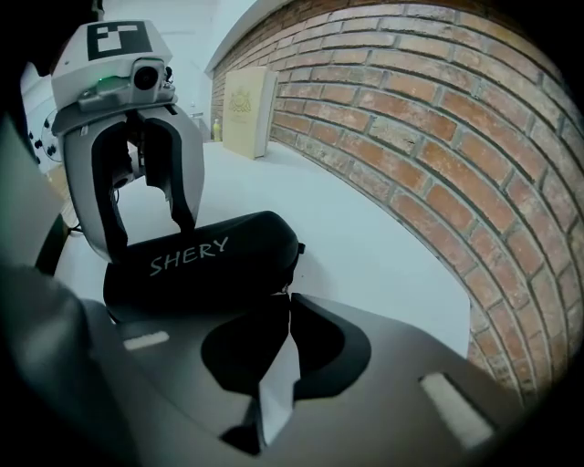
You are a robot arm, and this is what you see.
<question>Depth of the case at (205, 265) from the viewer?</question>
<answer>6.8 cm.</answer>
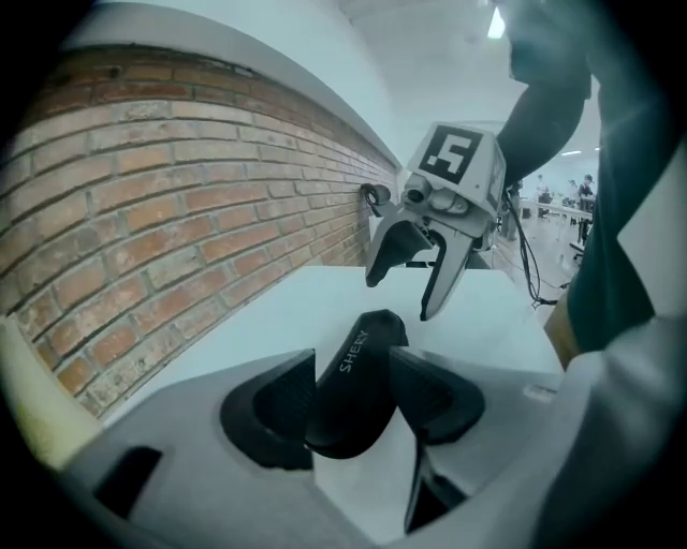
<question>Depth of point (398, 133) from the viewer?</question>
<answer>203.6 cm.</answer>
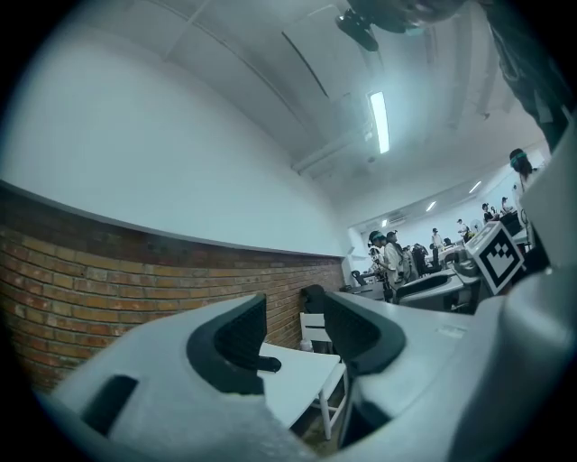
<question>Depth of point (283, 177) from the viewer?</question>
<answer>168.7 cm.</answer>
